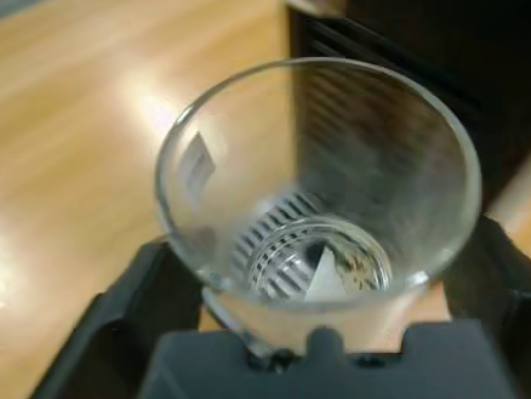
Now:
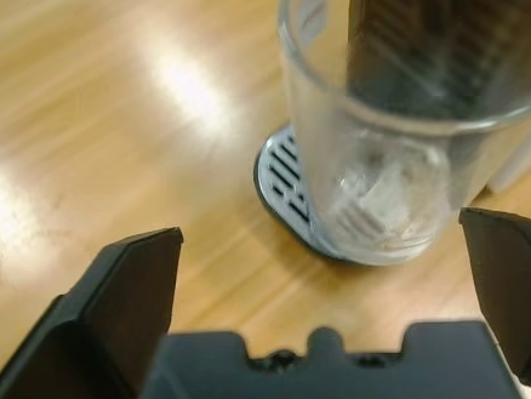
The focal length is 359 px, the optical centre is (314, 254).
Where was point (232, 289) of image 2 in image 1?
out of view
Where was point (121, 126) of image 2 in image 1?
[67, 221]
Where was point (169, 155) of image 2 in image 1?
[116, 251]
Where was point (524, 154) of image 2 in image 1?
hidden
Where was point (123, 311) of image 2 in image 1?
on the gripper
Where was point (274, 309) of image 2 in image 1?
out of view
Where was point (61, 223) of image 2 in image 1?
out of view
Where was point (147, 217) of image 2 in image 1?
hidden
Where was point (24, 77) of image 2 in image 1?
out of view
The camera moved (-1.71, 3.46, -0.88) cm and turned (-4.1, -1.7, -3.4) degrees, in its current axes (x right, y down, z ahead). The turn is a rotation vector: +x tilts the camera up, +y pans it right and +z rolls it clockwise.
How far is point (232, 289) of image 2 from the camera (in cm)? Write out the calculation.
Match in image 1: out of view, so can't triangulate
Depth ≈ 17.2 cm
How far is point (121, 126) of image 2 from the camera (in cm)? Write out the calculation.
Match in image 1: (67, 221)
Lens distortion: small
Without the rotation = (67, 221) rotated by (4.1, 1.7, 3.4) degrees = (83, 182)
Parallax in y = 182 − 126 = 56 px
Pixels from centre = 182 − 254 = -72 px
Depth = (focal length × move down − pixels from centre × move ahead) / parallax = (359 × 3.46 − (-72) × (-0.88)) / 56 = (1242.14 − 63.36) / 56 = 1178.78 / 56 = 21.0 cm
